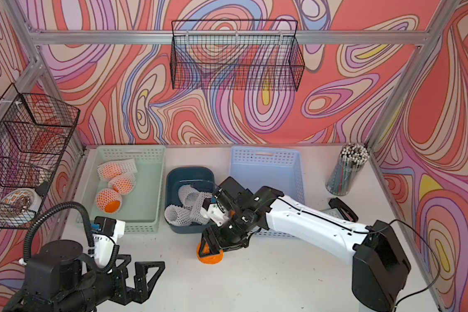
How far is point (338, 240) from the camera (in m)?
0.508
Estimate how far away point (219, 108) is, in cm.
113.7
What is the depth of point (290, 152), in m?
1.105
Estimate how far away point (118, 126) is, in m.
1.192
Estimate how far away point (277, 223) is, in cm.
58.8
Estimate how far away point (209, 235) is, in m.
0.745
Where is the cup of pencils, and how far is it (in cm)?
(339, 182), 102.2 cm
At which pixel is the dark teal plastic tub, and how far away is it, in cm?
(201, 177), 107.5 cm
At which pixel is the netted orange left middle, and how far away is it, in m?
(109, 201), 0.975 m
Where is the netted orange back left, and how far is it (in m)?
(107, 170), 1.066 m
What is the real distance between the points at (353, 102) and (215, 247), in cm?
78.4
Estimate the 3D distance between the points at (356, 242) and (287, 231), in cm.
13.0
